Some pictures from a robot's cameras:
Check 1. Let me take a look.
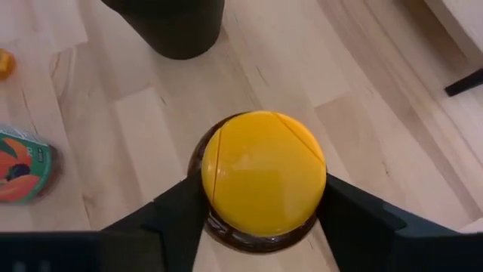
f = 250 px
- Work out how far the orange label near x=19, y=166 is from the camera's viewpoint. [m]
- 0.181 meters
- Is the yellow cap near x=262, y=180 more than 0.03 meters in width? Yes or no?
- Yes
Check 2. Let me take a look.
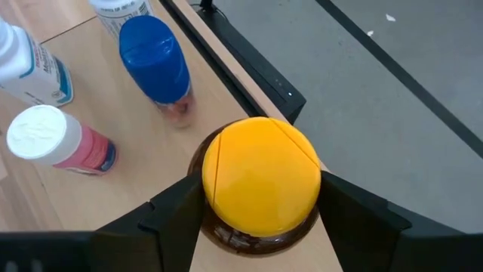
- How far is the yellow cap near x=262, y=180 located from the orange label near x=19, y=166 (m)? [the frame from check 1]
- 0.195 meters
